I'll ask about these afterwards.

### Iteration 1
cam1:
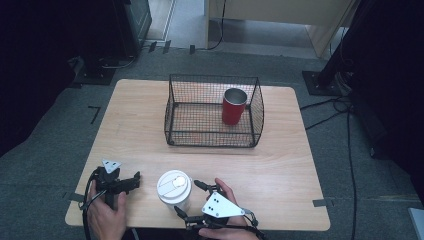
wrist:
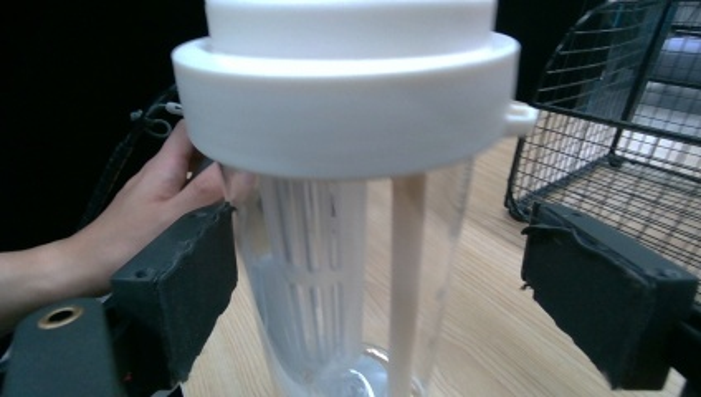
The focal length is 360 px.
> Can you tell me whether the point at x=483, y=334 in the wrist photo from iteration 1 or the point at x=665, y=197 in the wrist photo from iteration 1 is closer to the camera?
the point at x=483, y=334 in the wrist photo from iteration 1
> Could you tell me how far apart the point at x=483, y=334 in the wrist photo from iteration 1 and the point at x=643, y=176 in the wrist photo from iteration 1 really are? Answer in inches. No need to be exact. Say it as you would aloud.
twelve inches

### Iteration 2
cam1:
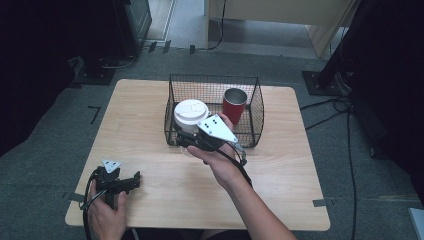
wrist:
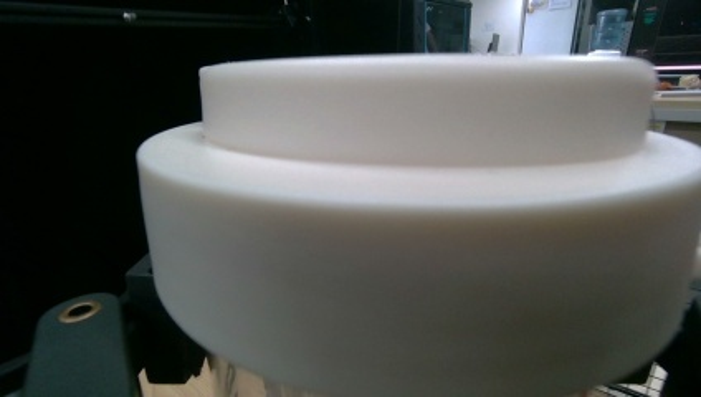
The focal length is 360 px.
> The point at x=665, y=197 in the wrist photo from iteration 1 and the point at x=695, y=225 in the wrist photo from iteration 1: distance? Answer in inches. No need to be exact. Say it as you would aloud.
two inches
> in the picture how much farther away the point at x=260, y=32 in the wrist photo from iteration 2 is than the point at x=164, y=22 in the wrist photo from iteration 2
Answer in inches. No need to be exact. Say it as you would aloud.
eleven inches
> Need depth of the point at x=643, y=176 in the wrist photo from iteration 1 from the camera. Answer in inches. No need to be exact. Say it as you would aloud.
fifteen inches
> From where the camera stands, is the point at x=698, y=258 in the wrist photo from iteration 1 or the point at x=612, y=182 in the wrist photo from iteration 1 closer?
the point at x=698, y=258 in the wrist photo from iteration 1
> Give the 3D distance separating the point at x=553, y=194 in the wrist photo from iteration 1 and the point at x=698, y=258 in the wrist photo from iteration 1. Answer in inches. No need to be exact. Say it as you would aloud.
four inches
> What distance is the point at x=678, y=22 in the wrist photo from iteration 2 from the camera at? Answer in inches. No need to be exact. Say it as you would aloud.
fifty-four inches
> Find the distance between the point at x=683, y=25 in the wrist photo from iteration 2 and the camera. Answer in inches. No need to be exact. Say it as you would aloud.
fifty-four inches
